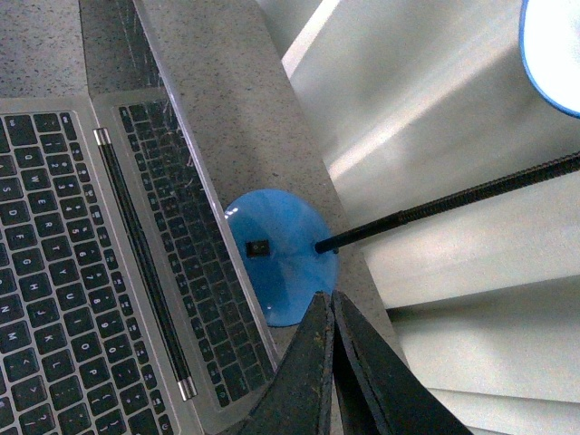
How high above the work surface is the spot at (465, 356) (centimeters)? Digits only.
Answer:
7.7
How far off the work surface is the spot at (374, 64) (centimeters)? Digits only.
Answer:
9.8
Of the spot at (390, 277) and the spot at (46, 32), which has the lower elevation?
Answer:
spot at (46, 32)
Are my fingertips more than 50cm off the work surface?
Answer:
No.
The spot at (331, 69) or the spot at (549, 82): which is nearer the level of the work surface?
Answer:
spot at (331, 69)
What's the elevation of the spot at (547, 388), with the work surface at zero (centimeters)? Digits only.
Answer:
14.5
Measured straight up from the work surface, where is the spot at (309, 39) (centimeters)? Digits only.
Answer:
6.4
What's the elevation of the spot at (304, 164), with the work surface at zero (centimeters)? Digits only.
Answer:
0.0
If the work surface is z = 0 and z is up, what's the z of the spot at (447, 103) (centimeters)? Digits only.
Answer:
17.2
